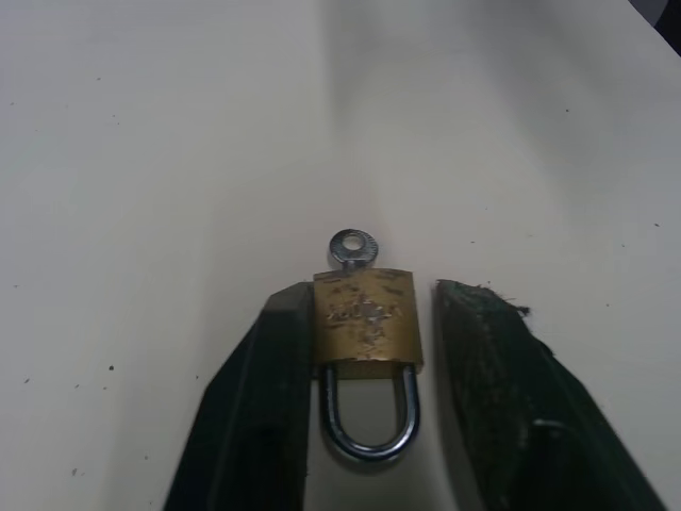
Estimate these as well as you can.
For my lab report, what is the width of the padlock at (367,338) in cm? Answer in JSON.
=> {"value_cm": 2.2}
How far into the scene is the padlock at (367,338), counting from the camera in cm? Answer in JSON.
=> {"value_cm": 8.5}
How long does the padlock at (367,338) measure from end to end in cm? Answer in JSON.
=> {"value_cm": 5.3}
